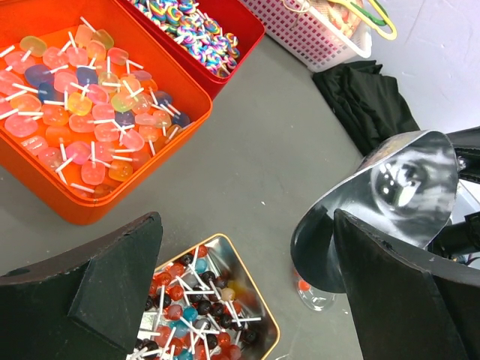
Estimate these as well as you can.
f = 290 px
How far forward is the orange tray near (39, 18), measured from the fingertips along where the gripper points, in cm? 22.3 centimeters
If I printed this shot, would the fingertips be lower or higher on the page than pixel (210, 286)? higher
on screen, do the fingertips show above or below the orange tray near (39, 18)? below
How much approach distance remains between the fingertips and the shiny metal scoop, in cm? 2.1 centimeters
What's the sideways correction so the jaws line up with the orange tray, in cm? 20.5 centimeters to the left
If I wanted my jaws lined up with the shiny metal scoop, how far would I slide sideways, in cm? 8.8 centimeters to the right
